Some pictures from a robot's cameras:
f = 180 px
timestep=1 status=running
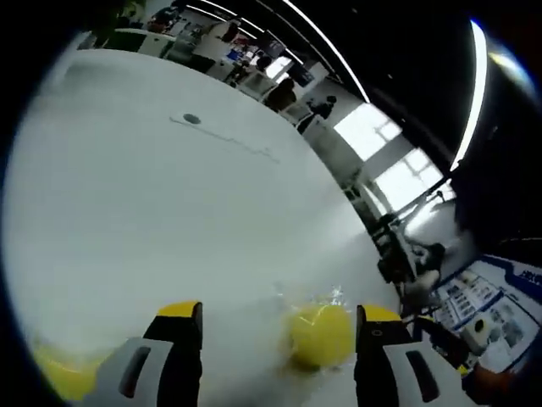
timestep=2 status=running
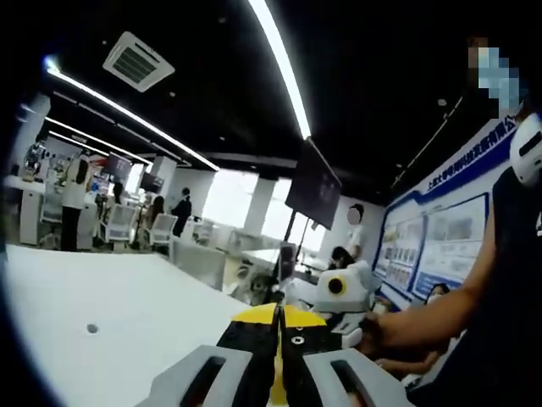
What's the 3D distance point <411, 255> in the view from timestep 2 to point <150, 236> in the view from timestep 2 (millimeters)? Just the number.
3965
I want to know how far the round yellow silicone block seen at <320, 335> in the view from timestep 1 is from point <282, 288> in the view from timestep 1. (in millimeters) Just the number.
78
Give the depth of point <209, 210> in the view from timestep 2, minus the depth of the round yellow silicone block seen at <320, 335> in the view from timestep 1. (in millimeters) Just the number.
5094
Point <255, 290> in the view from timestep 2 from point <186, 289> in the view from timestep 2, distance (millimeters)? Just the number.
1727
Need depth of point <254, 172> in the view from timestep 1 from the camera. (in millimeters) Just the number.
326
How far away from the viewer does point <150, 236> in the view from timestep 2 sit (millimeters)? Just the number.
2271
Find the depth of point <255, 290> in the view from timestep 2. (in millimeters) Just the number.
2360
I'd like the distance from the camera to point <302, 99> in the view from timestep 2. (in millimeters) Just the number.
1584
